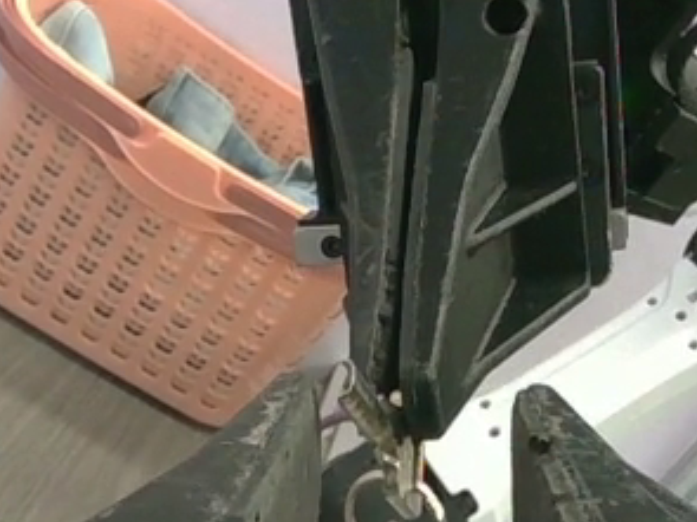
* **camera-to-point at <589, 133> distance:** 216 mm.
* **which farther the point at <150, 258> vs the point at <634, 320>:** The point at <150, 258>.
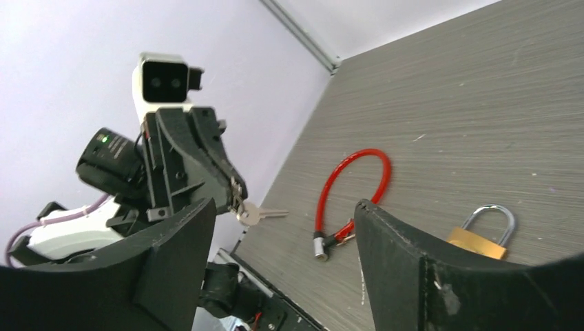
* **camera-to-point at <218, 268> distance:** 570 mm.
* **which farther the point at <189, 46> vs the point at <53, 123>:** The point at <189, 46>.
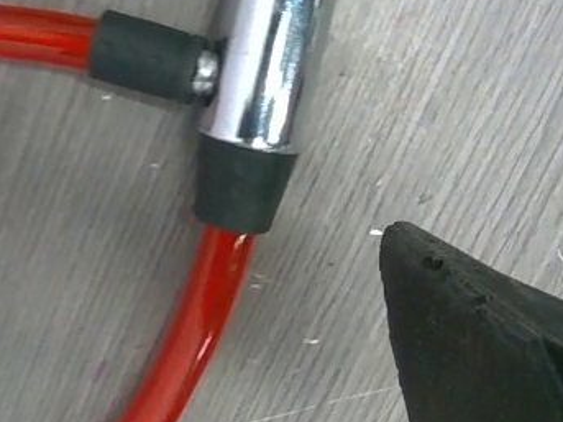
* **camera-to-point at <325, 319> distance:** 197 mm.
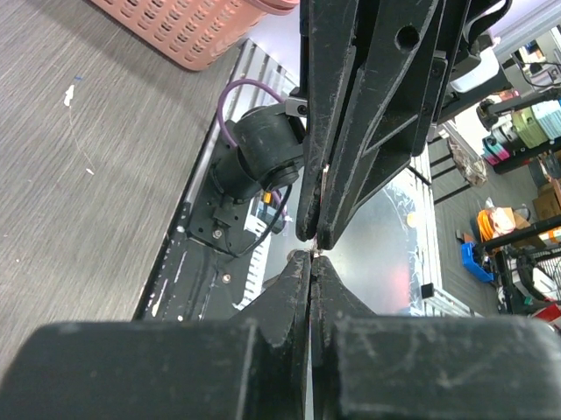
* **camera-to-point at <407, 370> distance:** 30 mm.
